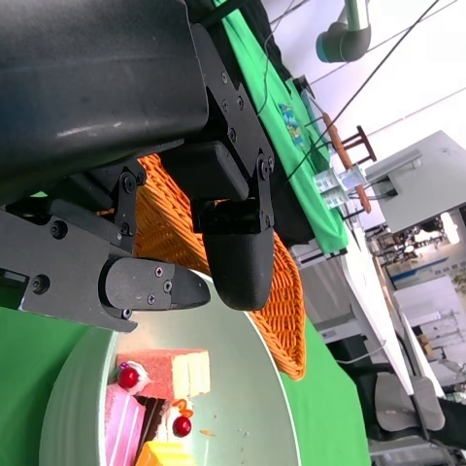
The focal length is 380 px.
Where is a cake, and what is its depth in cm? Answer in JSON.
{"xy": [178, 373], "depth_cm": 27.8}
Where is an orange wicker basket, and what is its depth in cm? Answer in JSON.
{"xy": [165, 237], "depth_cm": 32.9}
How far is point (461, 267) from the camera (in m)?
4.92
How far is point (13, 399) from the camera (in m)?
0.22
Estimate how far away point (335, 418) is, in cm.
65.3
